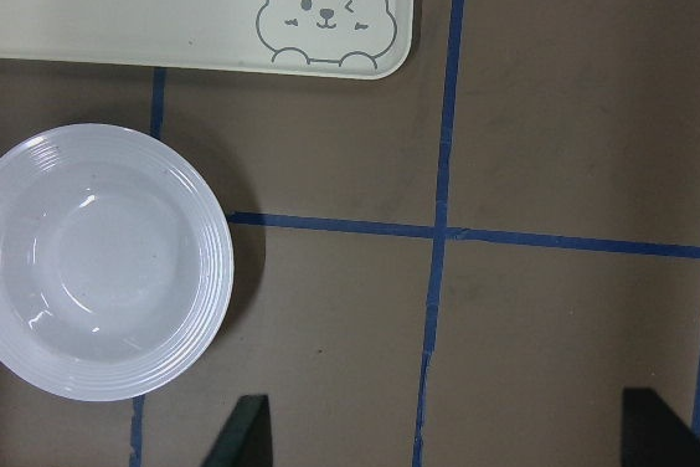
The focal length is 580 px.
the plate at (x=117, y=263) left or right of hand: left
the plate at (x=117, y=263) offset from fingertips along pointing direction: 0.323 metres
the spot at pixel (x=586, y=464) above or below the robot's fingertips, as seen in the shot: below
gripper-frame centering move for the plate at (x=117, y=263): 0.251 metres to the left, then 0.035 metres down
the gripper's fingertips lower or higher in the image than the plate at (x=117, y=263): lower
